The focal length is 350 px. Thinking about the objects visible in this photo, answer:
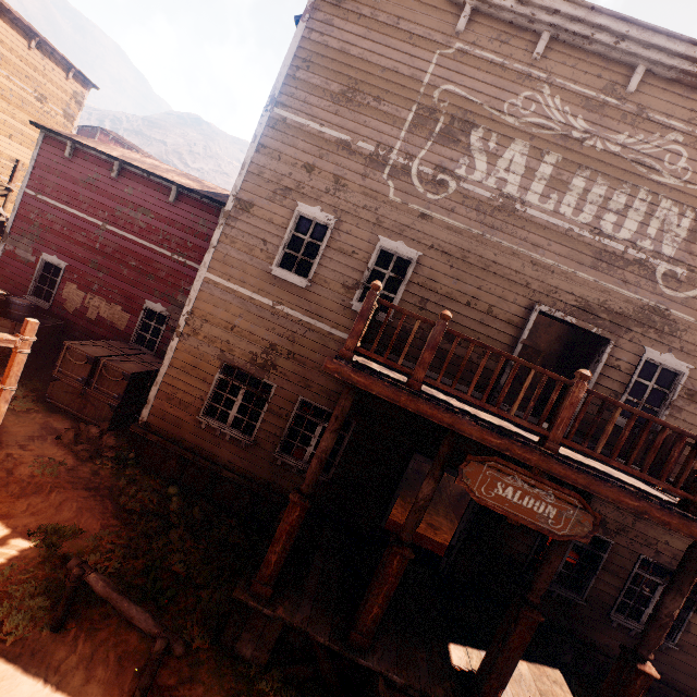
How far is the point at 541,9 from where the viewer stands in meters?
7.03

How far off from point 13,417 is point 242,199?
759 centimetres

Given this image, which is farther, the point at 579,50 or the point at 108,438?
the point at 108,438

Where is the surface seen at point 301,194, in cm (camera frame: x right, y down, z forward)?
(-107, -347, 785)

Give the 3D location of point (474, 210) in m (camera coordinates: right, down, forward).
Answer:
(2.71, -2.96, 7.50)

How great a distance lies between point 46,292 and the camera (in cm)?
1214

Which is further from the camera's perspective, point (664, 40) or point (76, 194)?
point (76, 194)

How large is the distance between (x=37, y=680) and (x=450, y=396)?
649cm

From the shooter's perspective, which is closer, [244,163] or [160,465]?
[244,163]

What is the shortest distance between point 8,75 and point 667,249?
23963 mm

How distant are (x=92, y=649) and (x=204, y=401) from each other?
4541 mm

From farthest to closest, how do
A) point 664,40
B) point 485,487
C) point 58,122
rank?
1. point 58,122
2. point 664,40
3. point 485,487

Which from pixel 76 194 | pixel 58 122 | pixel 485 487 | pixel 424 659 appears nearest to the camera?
pixel 485 487

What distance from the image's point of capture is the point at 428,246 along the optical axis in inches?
300

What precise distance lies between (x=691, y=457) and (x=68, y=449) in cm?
1151

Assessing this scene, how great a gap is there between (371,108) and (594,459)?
8299mm

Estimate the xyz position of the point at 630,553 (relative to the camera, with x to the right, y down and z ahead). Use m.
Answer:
(5.99, 4.37, 7.41)

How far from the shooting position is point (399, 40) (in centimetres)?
754

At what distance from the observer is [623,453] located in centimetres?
736

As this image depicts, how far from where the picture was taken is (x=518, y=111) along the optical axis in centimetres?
734

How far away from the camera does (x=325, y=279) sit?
786 centimetres

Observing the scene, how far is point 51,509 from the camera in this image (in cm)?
641

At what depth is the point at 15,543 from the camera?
218 inches
